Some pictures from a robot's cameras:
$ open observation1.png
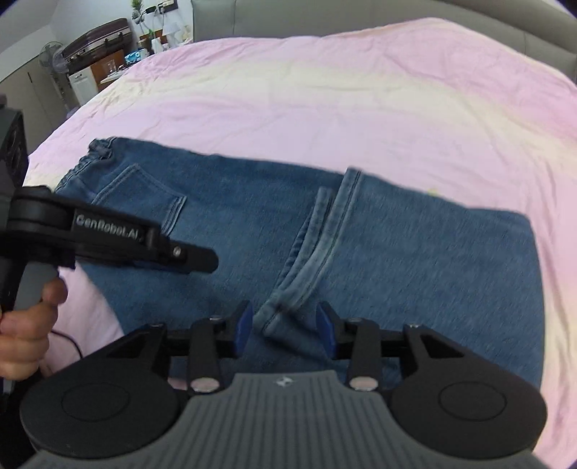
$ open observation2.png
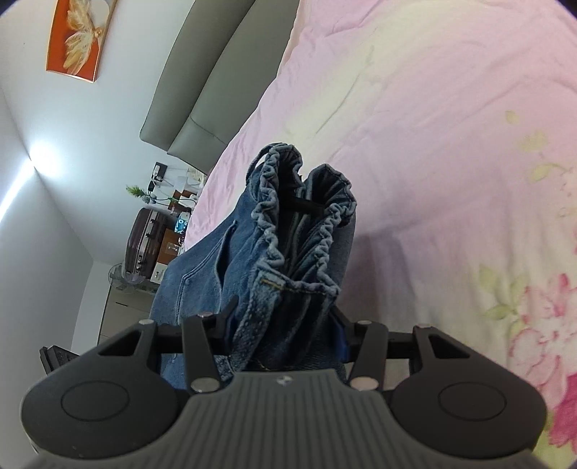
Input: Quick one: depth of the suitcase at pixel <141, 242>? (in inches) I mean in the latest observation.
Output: 72.3 inches
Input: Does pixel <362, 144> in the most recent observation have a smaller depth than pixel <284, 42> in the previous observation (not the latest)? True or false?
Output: true
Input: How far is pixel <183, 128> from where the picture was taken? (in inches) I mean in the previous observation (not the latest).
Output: 16.8 inches
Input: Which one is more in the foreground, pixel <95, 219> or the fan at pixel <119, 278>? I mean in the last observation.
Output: pixel <95, 219>
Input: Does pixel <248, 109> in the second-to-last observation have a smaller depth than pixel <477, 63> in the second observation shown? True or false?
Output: false
